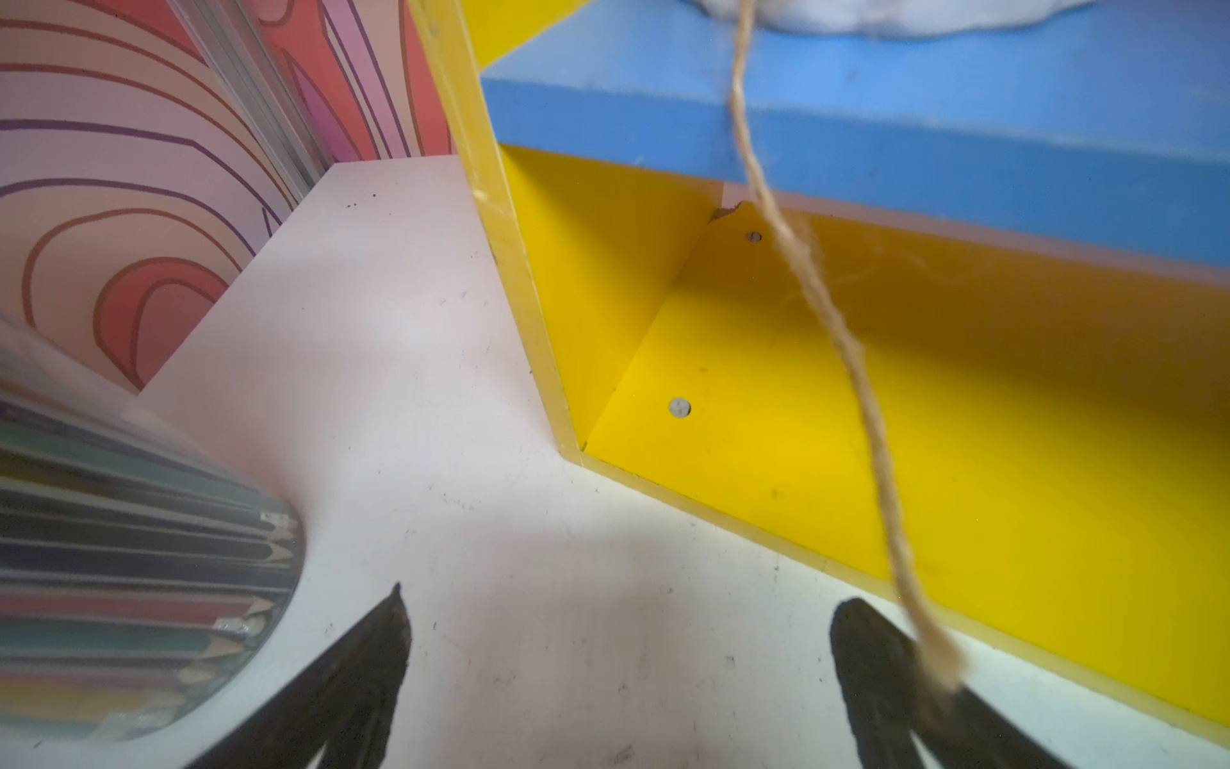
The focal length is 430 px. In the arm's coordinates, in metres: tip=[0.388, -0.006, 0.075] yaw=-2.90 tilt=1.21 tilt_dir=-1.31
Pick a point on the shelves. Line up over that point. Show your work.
Shelves: at (1065, 398)
Where the gripper would land: (629, 678)
Offset right in the image ≈ 0.182 m
Offset up in the image ≈ 0.085 m
Image right, in the arm's axes = (cos(yaw), sin(yaw)) = (cos(-2.90), sin(-2.90)) = (-0.971, -0.239)
Image up, in the arm's axes = (-sin(yaw), cos(yaw)) = (0.239, -0.971)
Move = offset right × image right + offset up × image up = 0.182 × (-0.971, -0.239) + 0.085 × (0.239, -0.971) = (-0.156, -0.126) m
Target = tip + move = (0.388, -0.006) + (-0.156, -0.126) = (0.232, -0.132) m
Length of the move = √((-0.156)² + (-0.126)²) = 0.201 m
Lined up to begin with (within 0.02 m)? 0.201 ≥ 0.02, so no
